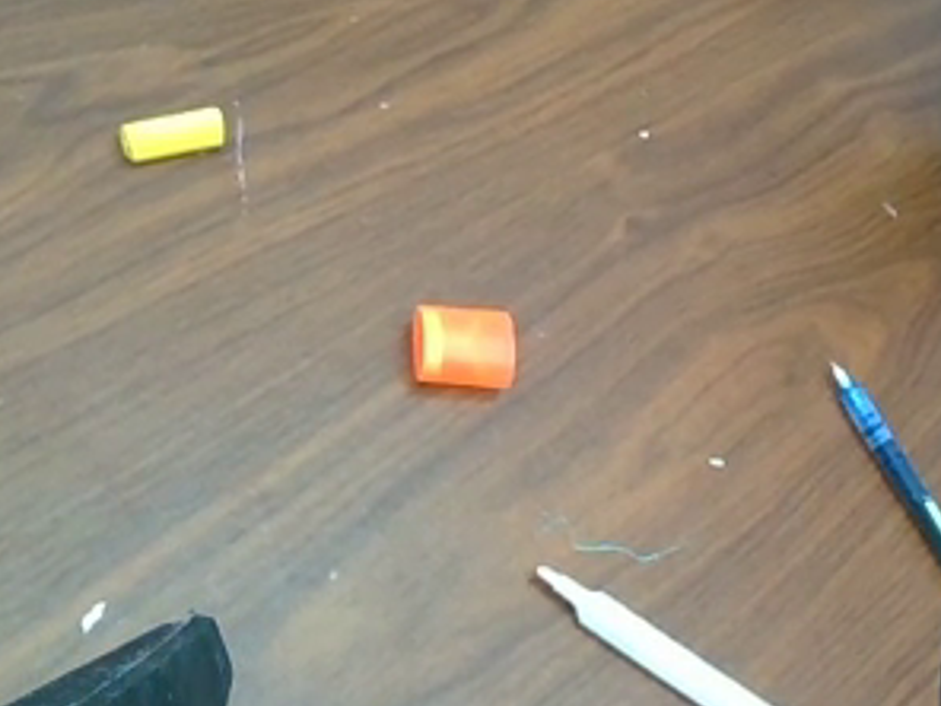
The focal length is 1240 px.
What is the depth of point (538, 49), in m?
0.486
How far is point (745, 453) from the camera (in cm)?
45.6
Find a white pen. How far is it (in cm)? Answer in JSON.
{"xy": [666, 659], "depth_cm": 40.3}
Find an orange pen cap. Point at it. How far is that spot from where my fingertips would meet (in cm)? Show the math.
Where the fingertips would meet: pixel (577, 654), depth ≈ 14.8 cm
Orange pen cap: pixel (459, 341), depth ≈ 40.3 cm
Forward = object depth − fingertip depth = 40.3 − 14.8 = 25.5 cm
Right of the fingertips ≈ -5.3 cm
Down from the fingertips ≈ -5.9 cm
Total distance = √(forward² + right² + down²) = √(25.5² + (-5.3)² + (-5.9)²) = 26.7 cm
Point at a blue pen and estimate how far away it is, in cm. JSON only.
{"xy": [875, 437], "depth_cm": 48.0}
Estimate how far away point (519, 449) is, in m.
0.415
